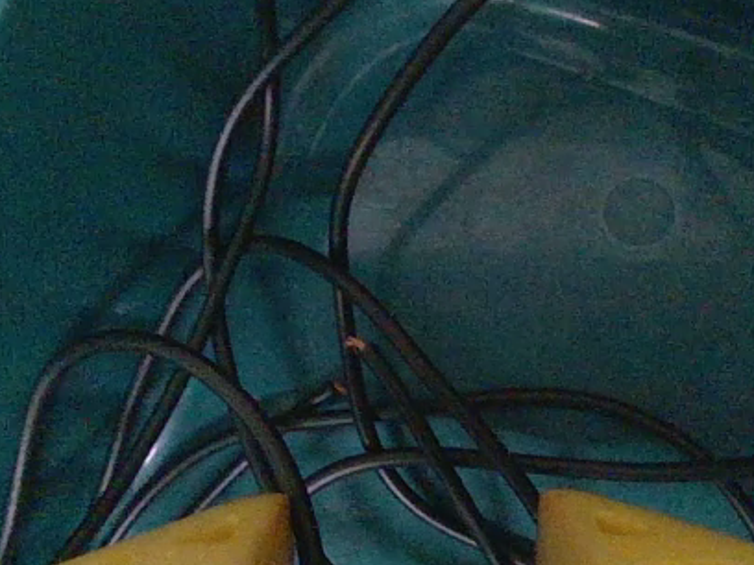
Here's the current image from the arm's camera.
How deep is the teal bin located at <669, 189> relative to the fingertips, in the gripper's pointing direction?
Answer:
Something like 1.8 inches.
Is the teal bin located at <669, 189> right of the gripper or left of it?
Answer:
It's right for the teal bin located at <669, 189>.
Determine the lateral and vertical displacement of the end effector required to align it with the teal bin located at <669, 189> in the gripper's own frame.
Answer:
Go 1.7 inches to the right and 1.2 inches up.
